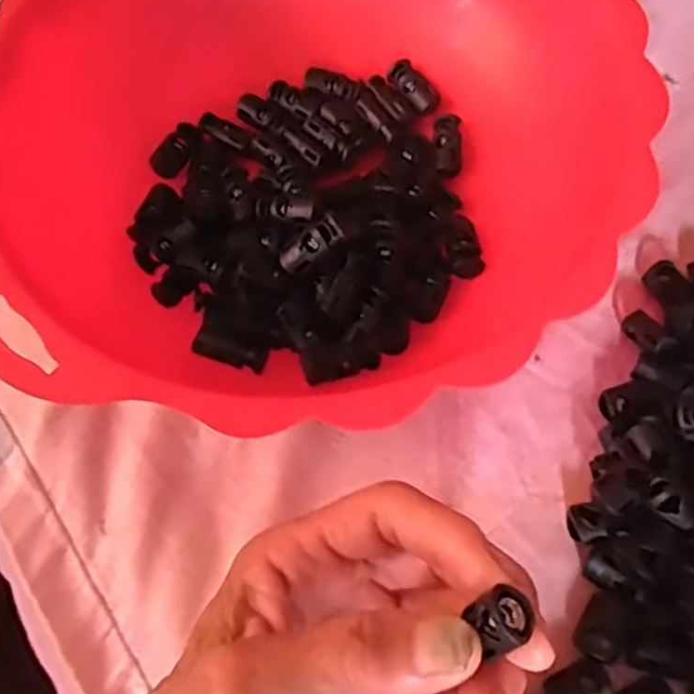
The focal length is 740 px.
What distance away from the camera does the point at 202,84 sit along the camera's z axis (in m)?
0.33

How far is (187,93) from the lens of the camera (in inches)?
12.83

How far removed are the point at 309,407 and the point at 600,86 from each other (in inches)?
6.42

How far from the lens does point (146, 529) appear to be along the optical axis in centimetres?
27.4

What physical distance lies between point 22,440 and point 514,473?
0.19 metres

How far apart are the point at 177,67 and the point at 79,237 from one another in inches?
3.67

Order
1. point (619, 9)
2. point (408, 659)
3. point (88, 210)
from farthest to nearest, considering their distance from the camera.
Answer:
point (88, 210) → point (619, 9) → point (408, 659)

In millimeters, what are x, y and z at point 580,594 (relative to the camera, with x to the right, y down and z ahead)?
(79, 83, 259)

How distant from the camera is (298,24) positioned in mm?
329

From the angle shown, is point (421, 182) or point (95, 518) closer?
point (95, 518)

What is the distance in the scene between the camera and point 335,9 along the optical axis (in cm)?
32.8

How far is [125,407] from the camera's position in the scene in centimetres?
29.2

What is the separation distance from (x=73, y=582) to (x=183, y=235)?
134mm

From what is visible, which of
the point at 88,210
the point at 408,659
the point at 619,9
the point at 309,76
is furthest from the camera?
the point at 309,76

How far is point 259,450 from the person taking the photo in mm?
288

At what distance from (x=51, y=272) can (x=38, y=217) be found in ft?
0.09

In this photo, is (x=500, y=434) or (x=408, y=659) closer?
(x=408, y=659)

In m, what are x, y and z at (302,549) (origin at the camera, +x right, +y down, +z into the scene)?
(-0.013, 0.058, 0.220)

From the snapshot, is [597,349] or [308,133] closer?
[597,349]

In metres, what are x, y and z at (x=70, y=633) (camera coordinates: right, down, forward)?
(-0.097, 0.100, 0.271)

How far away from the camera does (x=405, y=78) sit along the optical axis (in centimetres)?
32.8

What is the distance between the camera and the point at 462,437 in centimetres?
28.0

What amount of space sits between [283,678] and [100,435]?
0.14 meters
